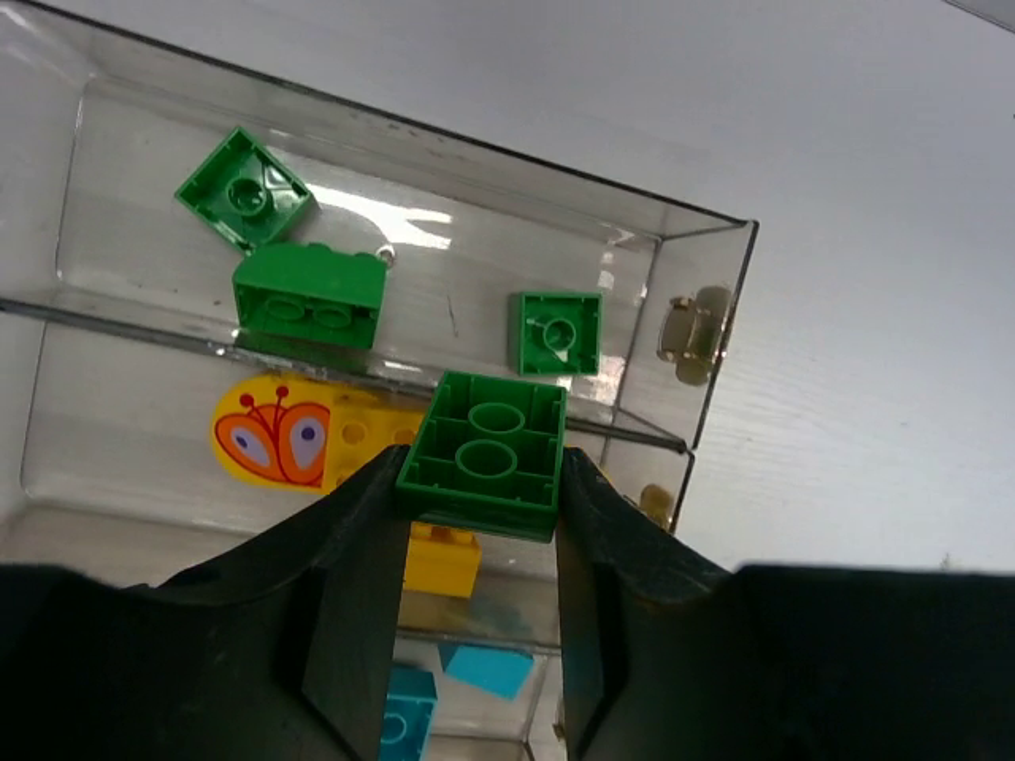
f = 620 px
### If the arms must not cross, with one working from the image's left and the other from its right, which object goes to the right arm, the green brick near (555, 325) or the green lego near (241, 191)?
the green brick

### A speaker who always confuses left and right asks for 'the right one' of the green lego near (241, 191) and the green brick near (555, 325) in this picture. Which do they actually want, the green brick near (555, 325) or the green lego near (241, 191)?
the green lego

